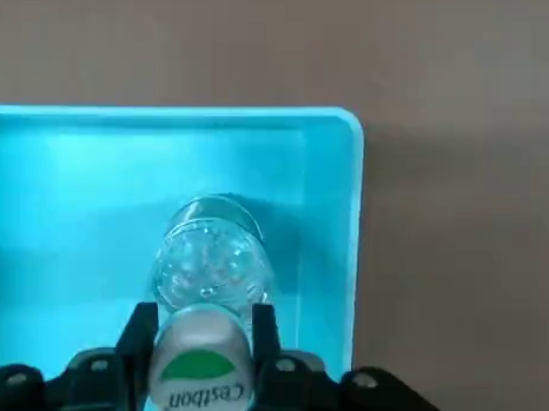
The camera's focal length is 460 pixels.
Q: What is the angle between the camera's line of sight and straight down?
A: roughly 12 deg
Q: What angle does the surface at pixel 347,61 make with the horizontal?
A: roughly 0 deg
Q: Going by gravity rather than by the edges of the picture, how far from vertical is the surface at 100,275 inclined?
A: roughly 90 deg
